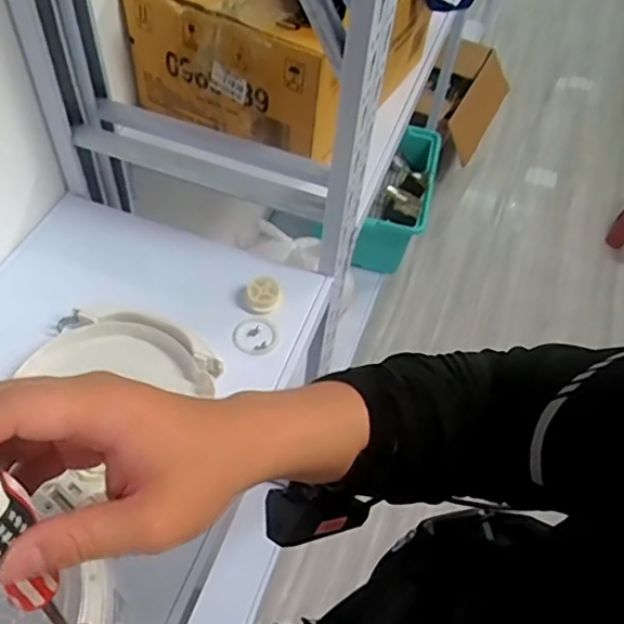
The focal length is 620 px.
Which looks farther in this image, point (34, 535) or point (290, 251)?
point (290, 251)

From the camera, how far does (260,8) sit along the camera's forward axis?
2.998 ft

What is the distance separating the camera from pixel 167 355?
2.402 ft

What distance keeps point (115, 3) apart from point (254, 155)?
1.101ft

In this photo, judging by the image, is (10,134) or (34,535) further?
(10,134)

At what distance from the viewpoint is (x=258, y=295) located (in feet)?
2.578

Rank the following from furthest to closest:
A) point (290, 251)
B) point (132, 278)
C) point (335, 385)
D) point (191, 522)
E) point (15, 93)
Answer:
1. point (290, 251)
2. point (132, 278)
3. point (15, 93)
4. point (335, 385)
5. point (191, 522)

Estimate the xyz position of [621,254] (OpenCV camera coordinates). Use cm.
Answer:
(112.1, -21.0, 223.1)

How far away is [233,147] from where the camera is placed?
0.837 m

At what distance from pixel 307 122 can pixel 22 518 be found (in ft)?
2.375

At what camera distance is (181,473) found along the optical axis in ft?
0.903

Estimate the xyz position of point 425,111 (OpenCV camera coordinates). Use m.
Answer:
(0.451, -0.800, 2.451)

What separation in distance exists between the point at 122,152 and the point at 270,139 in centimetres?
21.6

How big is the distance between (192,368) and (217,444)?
0.426 m

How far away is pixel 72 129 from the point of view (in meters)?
0.825

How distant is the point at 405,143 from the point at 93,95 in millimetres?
1386

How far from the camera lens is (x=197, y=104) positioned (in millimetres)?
950

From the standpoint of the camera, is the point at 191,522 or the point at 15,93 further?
the point at 15,93

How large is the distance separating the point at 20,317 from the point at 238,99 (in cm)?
43.4

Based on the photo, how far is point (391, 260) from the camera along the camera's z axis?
75.54 inches

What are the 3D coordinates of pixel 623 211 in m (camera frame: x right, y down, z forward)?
(1.069, -0.344, 2.112)

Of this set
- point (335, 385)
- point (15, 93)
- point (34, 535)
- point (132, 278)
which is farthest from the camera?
point (132, 278)

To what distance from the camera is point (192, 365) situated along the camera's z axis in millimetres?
706
